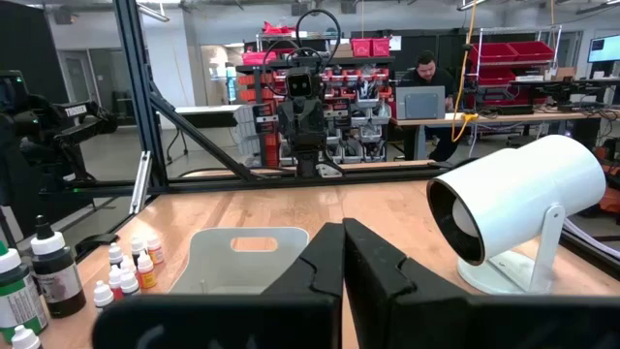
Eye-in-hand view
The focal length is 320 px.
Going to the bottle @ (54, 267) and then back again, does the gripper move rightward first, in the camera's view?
no

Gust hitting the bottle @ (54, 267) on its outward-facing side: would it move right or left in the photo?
right

